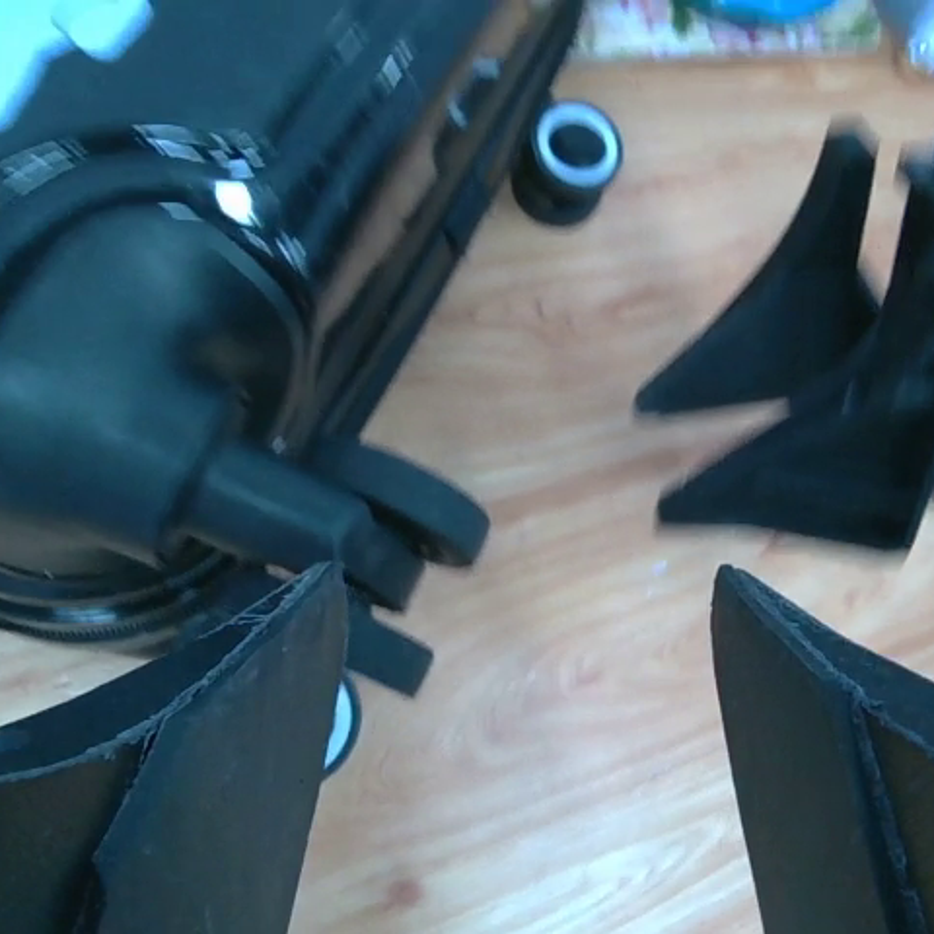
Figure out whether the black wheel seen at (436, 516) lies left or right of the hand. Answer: left
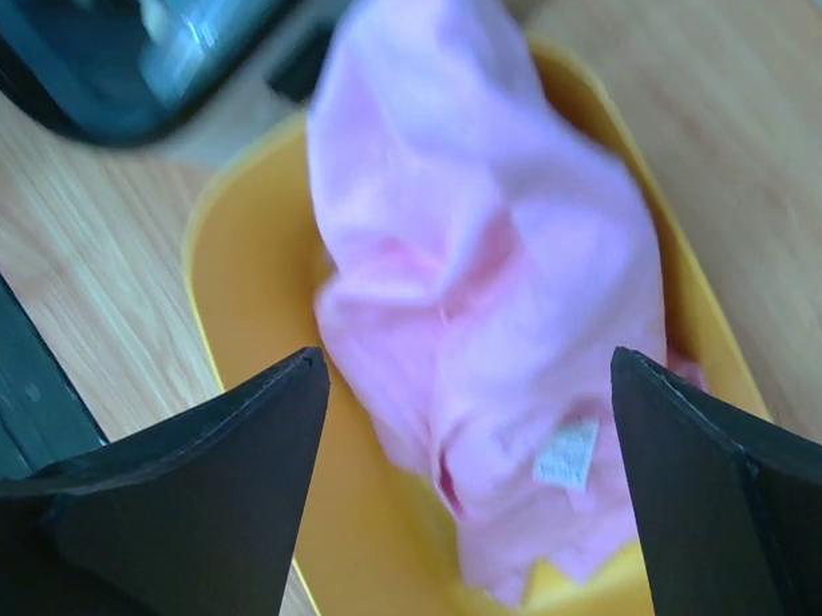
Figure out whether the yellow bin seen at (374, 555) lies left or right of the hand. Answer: left
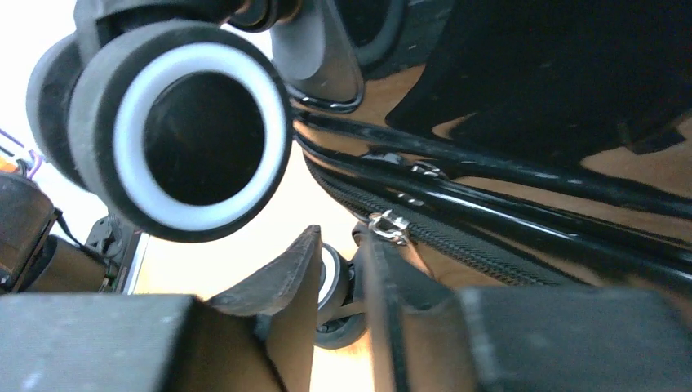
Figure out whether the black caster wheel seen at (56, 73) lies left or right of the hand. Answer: left
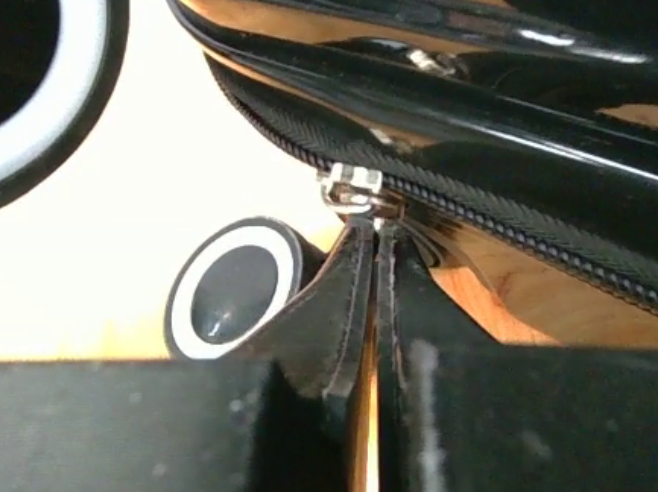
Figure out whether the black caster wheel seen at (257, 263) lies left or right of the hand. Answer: left
